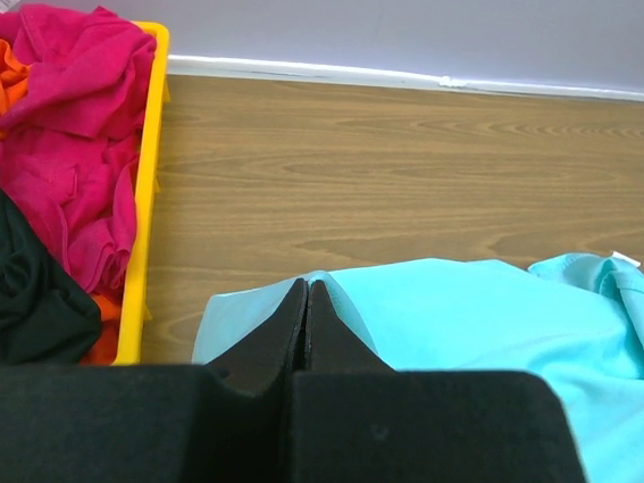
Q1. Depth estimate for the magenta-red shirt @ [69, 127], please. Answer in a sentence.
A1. The magenta-red shirt @ [69, 127] lies at roughly 36.9 cm from the camera.

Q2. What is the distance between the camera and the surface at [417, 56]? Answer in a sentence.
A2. From the viewpoint of this photo, the surface at [417, 56] is 55.6 cm away.

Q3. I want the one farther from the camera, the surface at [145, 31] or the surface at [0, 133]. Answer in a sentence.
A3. Looking at the surface at [145, 31] and the surface at [0, 133], the one further back is the surface at [145, 31].

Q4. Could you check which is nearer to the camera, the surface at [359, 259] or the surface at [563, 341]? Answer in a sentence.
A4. Comparing the surface at [359, 259] with the surface at [563, 341], the nearer to the camera is the surface at [563, 341].

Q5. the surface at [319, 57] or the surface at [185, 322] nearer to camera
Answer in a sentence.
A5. Of the surface at [319, 57] and the surface at [185, 322], the lower depth value goes to the surface at [185, 322].

